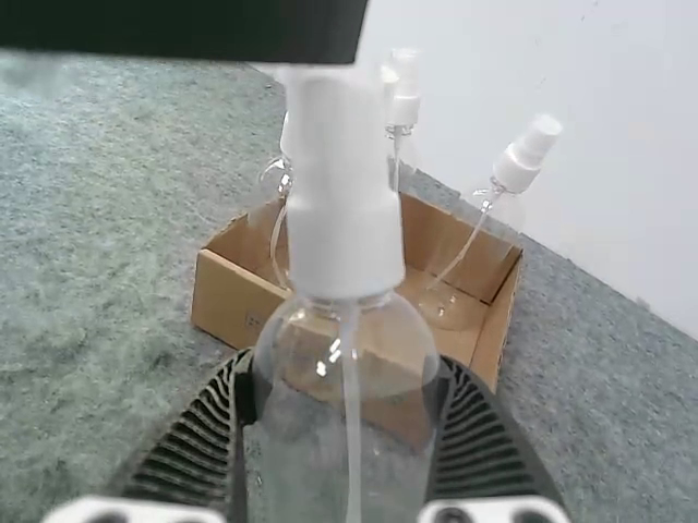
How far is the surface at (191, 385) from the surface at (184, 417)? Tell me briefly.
I'd say 143 millimeters.
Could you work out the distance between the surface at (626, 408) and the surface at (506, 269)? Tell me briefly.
That's roughly 108 millimeters.
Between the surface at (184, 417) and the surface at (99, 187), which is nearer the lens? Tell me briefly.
Closer: the surface at (184, 417)
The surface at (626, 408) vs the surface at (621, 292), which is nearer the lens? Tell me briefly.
The surface at (626, 408) is nearer.
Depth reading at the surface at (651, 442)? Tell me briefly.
Roughly 275 millimeters from the viewpoint.
